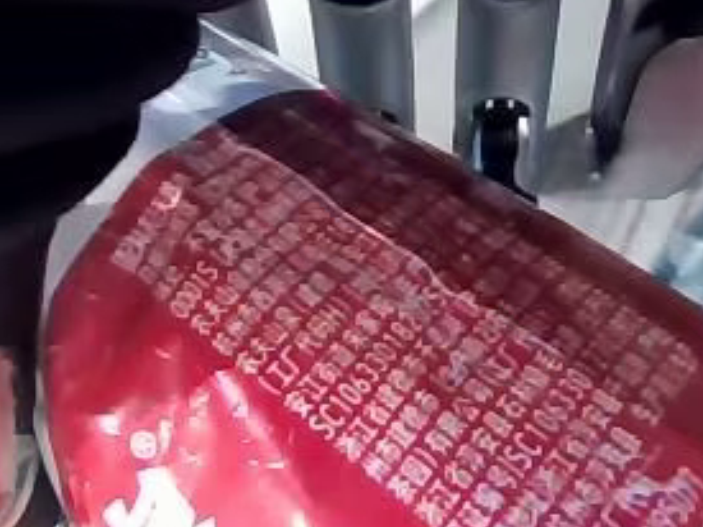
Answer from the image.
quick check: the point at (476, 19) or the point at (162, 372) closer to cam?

the point at (162, 372)

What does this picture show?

It shows a close-up of a glossy red plastic package with dense pale printing, in front of some grey bars.

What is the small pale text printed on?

The text is on the shiny red package.

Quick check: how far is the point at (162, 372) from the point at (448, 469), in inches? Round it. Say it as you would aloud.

one inch

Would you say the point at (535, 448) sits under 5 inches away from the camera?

yes

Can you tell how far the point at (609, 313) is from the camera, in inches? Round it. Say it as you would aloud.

three inches

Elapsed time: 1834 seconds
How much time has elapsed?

1834 seconds

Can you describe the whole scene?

A shiny red plastic package covered in rows of small pale printed text fills most of the view. Behind it are grey upright bars against a white background, and a dark, blurry shape covers the upper left corner.

